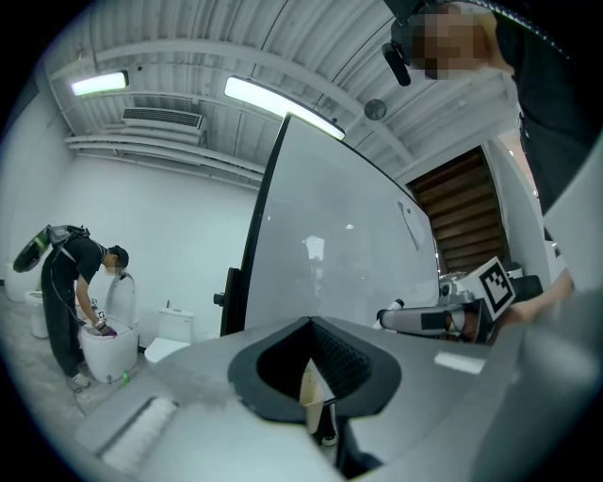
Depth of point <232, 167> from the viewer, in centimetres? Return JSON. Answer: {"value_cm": 164.9}
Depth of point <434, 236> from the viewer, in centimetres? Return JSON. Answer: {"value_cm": 211.5}
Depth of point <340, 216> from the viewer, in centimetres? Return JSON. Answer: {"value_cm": 39.8}
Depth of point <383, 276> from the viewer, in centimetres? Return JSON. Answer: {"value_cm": 44.1}
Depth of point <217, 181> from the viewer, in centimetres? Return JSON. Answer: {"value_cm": 186.7}
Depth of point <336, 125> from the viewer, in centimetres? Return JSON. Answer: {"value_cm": 113.5}
